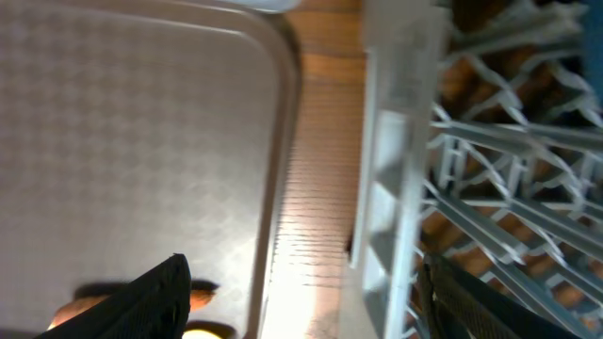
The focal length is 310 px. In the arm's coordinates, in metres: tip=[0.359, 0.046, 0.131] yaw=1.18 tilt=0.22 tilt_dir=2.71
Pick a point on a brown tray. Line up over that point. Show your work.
Brown tray: pixel (141, 141)
Spot straight below the gripper: (297, 175)
Offset right in the image ~ -0.117 m
Offset up in the image ~ 0.026 m
Image right, in the arm's axes = (cos(yaw), sin(yaw)) = (cos(1.18), sin(1.18)) = (0.381, 0.925)
Image up, in the arm's axes = (-sin(yaw), cos(yaw)) = (-0.925, 0.381)
Move = offset right * image right + offset up * image up = -0.117 * (0.381, 0.925) + 0.026 * (-0.925, 0.381) = (-0.069, -0.098) m
Target = tip + move = (0.359, 0.046) + (-0.069, -0.098) = (0.290, -0.052) m
Length of the move = sqrt((-0.069)**2 + (-0.098)**2) = 0.120 m
Lined up before the move (within 0.02 m)? 0.120 >= 0.02, so no
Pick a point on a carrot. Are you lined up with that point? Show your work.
Carrot: pixel (70, 308)
Spot straight below the gripper: (297, 175)
Offset right in the image ~ -0.178 m
Offset up in the image ~ -0.106 m
Image right, in the arm's axes = (cos(yaw), sin(yaw)) = (cos(1.18), sin(1.18)) = (0.381, 0.925)
Image up, in the arm's axes = (-sin(yaw), cos(yaw)) = (-0.925, 0.381)
Move = offset right * image right + offset up * image up = -0.178 * (0.381, 0.925) + (-0.106) * (-0.925, 0.381) = (0.030, -0.205) m
Target = tip + move = (0.359, 0.046) + (0.030, -0.205) = (0.389, -0.159) m
Length of the move = sqrt(0.030**2 + (-0.205)**2) = 0.207 m
Lined up (within 0.02 m)? 0.207 >= 0.02, so no
